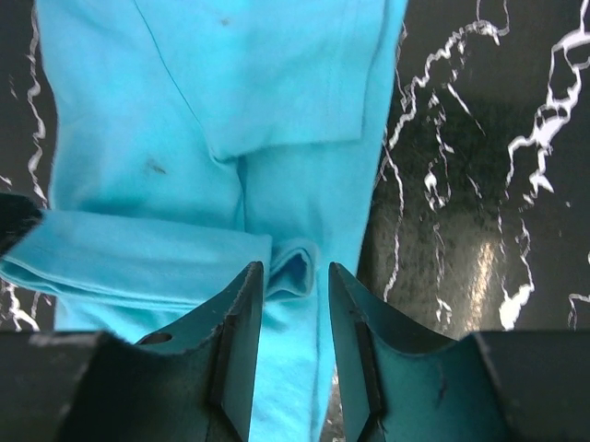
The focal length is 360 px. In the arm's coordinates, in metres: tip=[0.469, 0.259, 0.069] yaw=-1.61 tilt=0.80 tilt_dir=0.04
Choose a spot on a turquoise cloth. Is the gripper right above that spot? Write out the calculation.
Turquoise cloth: pixel (222, 123)
Spot straight below the gripper: (300, 258)
Error right in the picture ≈ -0.040 m
Error up in the picture ≈ 0.067 m
Picture right, in the arm's axes = (cos(yaw), sin(yaw)) = (cos(-1.61), sin(-1.61)) = (-0.039, -0.999)
Picture up, in the arm's axes = (-sin(yaw), cos(yaw)) = (0.999, -0.039)
Move = error right × picture right + error up × picture up = -0.040 × (-0.039, -0.999) + 0.067 × (0.999, -0.039) = (0.068, 0.037) m
New position = tip + move = (0.469, 0.259) + (0.068, 0.037) = (0.537, 0.296) m
Length of the move = √(0.068² + 0.037²) = 0.077 m
Lined up (within 0.02 m)? 0.077 ≥ 0.02, so no
